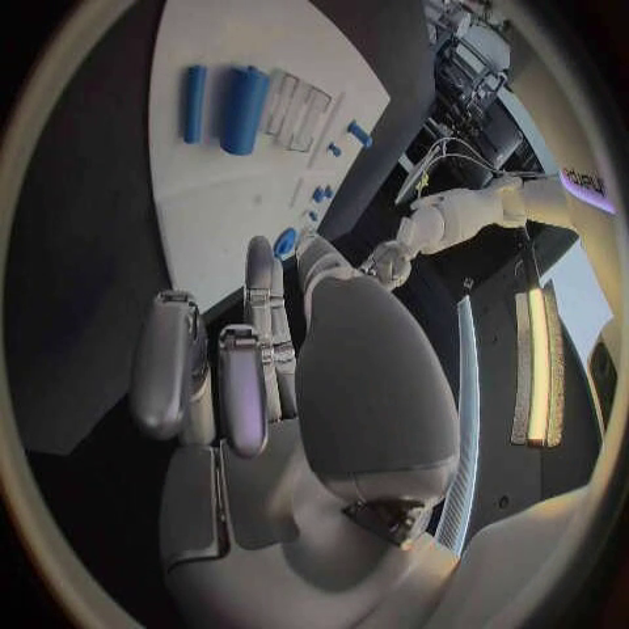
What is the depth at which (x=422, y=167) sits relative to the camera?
3.672ft

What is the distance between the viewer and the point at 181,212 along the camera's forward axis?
0.464 ft

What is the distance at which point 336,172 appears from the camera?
323 mm

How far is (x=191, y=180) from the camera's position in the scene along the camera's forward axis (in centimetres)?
12.8

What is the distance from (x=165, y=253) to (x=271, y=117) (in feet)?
0.537

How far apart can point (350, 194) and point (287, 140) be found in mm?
381

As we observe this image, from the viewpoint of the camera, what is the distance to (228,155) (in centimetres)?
14.1

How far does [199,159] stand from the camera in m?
0.120

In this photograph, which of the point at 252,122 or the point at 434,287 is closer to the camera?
the point at 252,122

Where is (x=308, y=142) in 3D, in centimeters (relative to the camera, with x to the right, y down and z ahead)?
(-0.3, -17.5, 18.6)

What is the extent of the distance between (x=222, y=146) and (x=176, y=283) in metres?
0.154

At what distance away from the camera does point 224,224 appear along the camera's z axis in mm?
203

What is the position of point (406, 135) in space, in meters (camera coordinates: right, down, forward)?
(0.324, -0.478, 0.425)

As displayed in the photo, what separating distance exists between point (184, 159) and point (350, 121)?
0.834 feet

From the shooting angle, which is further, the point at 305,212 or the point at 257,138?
the point at 305,212

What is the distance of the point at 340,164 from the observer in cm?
30.9

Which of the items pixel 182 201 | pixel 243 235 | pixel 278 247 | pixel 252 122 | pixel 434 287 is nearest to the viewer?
pixel 252 122
